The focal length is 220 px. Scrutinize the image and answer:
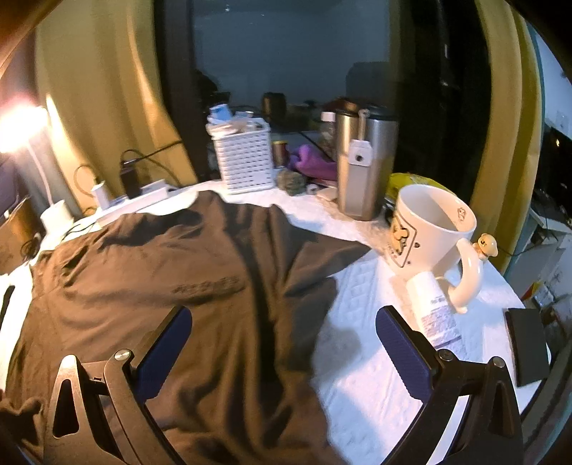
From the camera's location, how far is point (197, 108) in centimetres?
39.0

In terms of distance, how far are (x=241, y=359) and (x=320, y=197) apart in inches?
11.10

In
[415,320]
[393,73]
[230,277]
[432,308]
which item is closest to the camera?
[432,308]

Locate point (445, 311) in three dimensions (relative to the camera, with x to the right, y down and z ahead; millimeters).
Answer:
(146, 61, 152)

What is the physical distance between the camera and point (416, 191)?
8.81 inches

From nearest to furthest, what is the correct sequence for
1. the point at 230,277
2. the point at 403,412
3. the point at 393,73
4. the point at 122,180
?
the point at 403,412 < the point at 230,277 < the point at 122,180 < the point at 393,73

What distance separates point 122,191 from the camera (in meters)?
0.41

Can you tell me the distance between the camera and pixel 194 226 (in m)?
0.32

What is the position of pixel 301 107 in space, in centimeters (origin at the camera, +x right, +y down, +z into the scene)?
(5.1, -40.3, 56.0)

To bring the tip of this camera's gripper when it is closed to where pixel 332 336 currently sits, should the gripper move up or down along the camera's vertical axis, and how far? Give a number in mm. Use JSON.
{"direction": "down", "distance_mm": 47}

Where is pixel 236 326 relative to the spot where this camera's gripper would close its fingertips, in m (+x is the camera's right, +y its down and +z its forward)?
(-0.046, 0.041, 0.063)

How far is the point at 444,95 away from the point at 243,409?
34.45 inches

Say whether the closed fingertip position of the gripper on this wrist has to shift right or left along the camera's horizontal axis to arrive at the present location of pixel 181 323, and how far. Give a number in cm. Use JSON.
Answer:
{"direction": "left", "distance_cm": 5.0}

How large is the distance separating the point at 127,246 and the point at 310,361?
0.32 m

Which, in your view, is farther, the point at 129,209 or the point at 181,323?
the point at 129,209

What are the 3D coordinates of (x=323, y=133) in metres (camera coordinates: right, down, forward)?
(0.078, -0.219, 0.394)

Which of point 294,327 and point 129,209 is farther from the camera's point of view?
point 129,209

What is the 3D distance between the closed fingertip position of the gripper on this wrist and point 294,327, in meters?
0.05

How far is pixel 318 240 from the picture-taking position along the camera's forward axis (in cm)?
27.5

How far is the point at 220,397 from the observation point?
0.14 metres

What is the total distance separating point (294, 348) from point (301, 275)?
6.9 cm

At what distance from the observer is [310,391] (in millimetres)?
136

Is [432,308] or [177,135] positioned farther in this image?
[177,135]

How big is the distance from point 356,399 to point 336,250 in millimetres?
161

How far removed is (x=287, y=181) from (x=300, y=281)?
0.747 feet

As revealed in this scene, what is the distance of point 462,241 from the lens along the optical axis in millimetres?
155

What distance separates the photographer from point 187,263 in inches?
10.25
